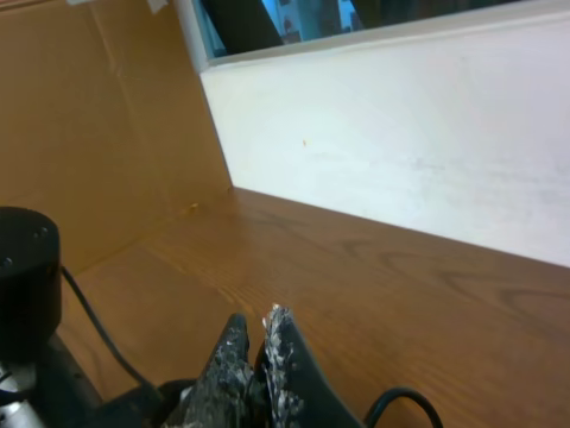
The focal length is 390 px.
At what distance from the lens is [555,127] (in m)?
0.55

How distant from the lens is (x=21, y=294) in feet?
0.56

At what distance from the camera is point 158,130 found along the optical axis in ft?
3.34

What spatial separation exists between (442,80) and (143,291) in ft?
2.23

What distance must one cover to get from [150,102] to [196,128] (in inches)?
5.92

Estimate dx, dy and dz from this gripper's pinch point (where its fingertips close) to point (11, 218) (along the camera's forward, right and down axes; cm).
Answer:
(9.4, -13.4, -3.2)

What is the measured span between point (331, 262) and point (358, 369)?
0.824 feet

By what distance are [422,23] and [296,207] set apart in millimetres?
488

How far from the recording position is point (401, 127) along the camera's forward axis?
0.70m

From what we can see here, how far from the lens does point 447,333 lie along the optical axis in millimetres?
553

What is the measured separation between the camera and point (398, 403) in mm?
475

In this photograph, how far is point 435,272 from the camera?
0.67 meters

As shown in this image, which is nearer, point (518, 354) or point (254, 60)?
point (518, 354)

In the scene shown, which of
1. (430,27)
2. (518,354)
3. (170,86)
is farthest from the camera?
(170,86)

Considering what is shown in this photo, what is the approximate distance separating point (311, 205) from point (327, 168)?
12.5cm

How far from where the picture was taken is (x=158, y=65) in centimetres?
99.3

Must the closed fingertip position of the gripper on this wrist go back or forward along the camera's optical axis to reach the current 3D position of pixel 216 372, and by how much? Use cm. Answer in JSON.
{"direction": "back", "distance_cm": 2.9}

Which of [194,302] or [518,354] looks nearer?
[518,354]

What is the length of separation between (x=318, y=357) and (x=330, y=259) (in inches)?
9.25

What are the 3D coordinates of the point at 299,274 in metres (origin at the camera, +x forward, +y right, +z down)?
(0.738, 0.026, 0.114)

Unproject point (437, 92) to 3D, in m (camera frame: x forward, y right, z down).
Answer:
(0.632, 0.241, -0.194)

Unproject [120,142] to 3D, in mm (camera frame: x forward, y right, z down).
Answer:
(953, -422, -184)

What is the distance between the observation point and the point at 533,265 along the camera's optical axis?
635 millimetres

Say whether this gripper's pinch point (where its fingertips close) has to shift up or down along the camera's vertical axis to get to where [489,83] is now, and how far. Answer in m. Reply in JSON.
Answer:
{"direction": "up", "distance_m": 0.221}

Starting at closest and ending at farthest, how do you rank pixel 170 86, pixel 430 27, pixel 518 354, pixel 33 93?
pixel 518 354, pixel 430 27, pixel 33 93, pixel 170 86

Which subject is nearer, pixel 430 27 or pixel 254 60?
pixel 430 27

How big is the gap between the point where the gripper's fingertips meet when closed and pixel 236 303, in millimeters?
619
